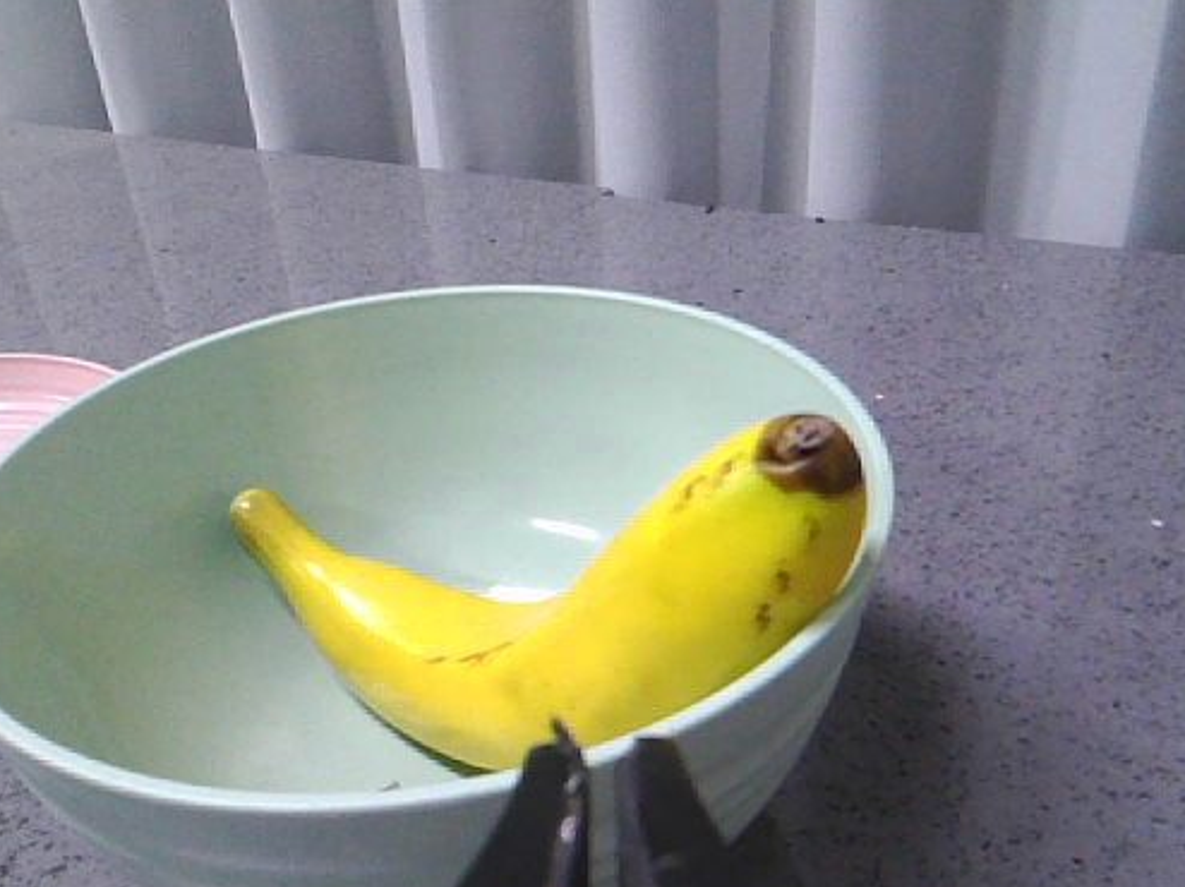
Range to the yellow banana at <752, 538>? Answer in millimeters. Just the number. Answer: 190
